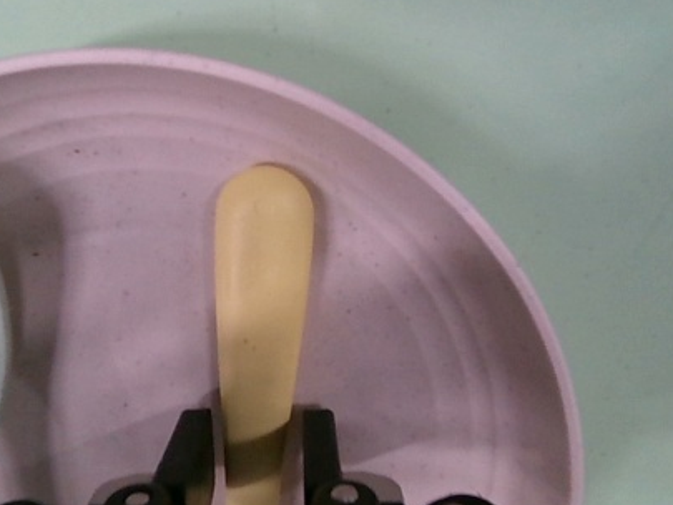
i need the depth for the beige speckled plate at column 427, row 293
Measure in metres. -> 0.152
From the camera, how far is the surface at column 509, row 228 (metres)? -> 0.156
Looking at this photo, what's the depth of the light green tray at column 597, row 9 (metres)? -> 0.142
